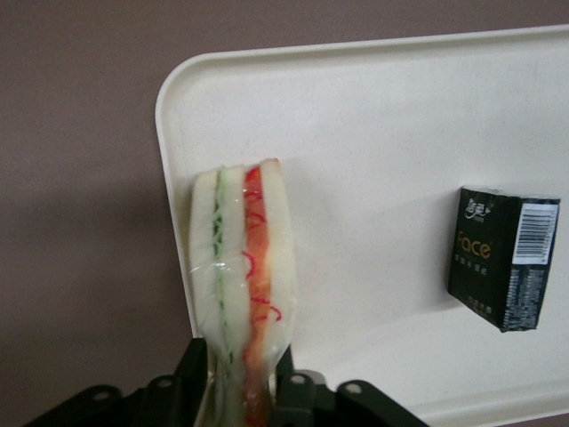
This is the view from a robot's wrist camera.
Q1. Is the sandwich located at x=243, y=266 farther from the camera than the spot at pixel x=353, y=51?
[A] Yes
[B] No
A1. [B] No

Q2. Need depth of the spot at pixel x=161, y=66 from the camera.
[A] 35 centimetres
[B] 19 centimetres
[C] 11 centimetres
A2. [B] 19 centimetres

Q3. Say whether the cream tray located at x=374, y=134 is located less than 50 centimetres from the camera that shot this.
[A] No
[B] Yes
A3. [B] Yes

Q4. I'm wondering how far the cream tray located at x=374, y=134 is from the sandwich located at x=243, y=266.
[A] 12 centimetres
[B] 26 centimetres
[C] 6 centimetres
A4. [A] 12 centimetres

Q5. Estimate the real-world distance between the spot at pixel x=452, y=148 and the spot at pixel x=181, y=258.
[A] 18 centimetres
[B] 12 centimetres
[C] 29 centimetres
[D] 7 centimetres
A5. [A] 18 centimetres

